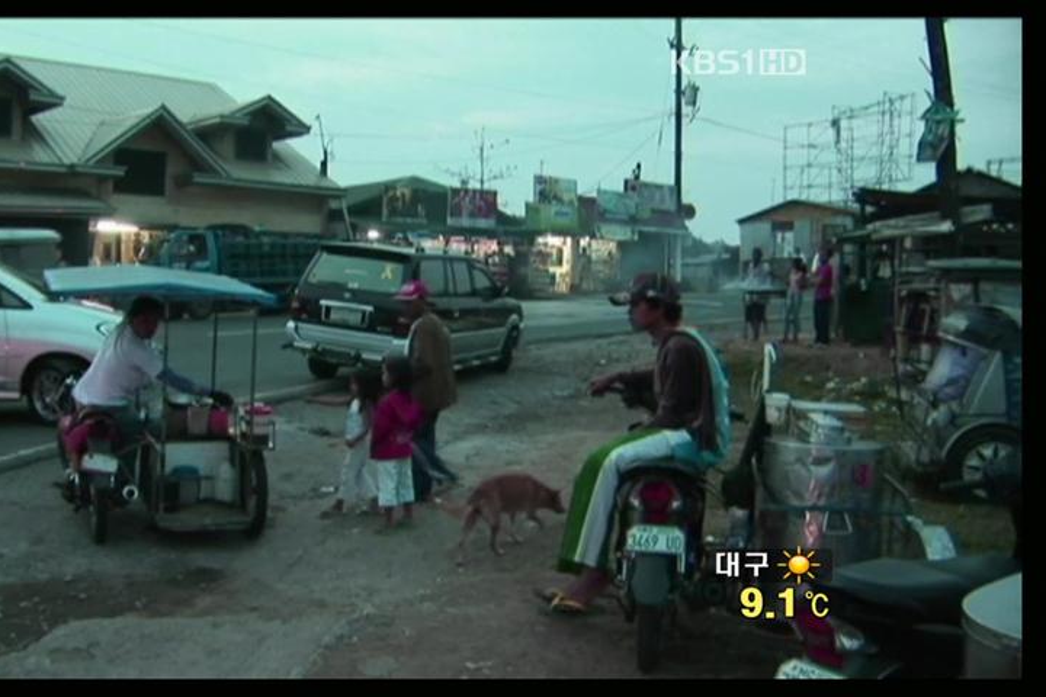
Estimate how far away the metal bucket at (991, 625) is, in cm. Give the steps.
Edge pixels: (996, 580), (995, 679)
True size ≈ 27.8 cm
Size in pixels = √((996 − 995)² + (679 − 580)²) = 99 px
Focal length ≈ 1080 px
Distance from the camera = focal length × true size ÷ size in pixels = 1080 × 27.8 ÷ 99 = 303.3 cm
